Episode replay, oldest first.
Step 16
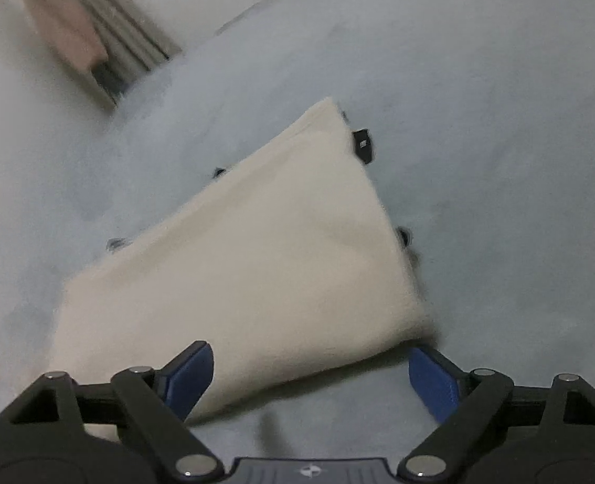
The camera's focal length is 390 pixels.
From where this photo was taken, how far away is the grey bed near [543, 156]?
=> 0.179 meters.
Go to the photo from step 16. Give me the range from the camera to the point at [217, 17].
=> 2.102 meters.
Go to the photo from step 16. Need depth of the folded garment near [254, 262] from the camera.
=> 0.235 meters.
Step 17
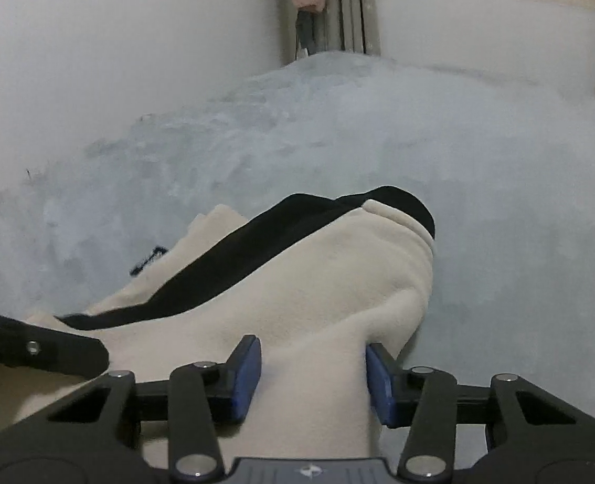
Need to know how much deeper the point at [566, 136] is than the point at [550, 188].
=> 0.170 meters.
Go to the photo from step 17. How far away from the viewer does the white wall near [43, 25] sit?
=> 0.959 meters.
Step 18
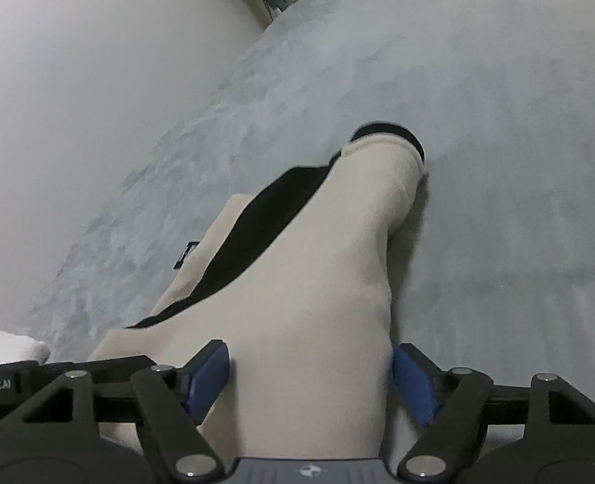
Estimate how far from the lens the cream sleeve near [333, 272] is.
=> 0.147 meters.
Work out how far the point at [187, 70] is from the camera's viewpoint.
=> 1.778 meters.
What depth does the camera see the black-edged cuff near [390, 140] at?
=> 0.198 meters.
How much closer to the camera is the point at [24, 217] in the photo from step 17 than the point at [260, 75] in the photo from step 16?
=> 0.187 meters.
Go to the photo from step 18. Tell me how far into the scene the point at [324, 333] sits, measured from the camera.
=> 0.131 meters.
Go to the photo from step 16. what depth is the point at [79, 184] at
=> 0.913 meters.
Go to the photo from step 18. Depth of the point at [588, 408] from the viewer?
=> 0.059 meters.
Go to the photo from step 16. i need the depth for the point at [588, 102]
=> 0.181 meters.
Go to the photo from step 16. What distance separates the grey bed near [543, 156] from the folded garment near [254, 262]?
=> 0.179 meters.
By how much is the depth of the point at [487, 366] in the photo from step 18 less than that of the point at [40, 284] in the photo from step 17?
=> 0.115 meters.
